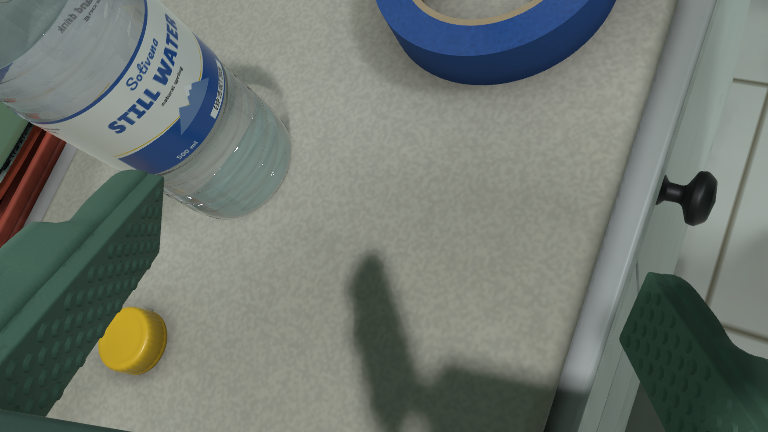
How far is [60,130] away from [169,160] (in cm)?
4.2

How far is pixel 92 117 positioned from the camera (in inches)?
8.97

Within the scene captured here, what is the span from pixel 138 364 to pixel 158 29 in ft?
0.515

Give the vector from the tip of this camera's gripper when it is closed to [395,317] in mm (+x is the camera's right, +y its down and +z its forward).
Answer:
(0, 33, 126)

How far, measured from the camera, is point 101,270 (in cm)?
11.4

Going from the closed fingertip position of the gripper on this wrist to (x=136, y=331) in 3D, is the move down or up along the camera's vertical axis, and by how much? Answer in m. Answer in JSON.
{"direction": "down", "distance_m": 0.044}

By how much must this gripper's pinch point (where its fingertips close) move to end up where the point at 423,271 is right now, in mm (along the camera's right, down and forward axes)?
(12, 13, 128)

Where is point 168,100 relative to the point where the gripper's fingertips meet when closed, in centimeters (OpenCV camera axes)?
(-8.4, -5.3, 9.0)

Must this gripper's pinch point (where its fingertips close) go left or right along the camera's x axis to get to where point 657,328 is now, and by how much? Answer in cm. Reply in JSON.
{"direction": "right", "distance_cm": 5.5}

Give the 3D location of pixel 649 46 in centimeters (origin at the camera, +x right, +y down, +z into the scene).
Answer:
(11.3, -7.2, 27.8)

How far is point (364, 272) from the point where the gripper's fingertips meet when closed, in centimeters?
14.0

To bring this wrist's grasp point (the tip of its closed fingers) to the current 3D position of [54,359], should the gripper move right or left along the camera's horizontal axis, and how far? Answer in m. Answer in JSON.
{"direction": "left", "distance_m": 0.056}

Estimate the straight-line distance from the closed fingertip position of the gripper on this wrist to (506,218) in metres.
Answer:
0.132

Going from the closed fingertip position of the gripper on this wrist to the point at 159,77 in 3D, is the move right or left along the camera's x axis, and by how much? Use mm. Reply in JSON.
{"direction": "left", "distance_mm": 85}

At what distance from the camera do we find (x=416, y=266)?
28.3cm

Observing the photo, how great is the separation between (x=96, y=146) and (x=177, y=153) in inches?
1.18

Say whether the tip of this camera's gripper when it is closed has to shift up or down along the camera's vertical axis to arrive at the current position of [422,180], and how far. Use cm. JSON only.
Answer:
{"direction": "up", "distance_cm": 2.6}

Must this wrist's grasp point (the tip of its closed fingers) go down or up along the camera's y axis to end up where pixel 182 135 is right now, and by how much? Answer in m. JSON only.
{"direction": "up", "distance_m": 0.042}

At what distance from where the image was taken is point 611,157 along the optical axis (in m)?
0.268

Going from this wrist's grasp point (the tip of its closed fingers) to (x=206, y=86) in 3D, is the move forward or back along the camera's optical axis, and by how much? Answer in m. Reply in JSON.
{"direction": "forward", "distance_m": 0.106}
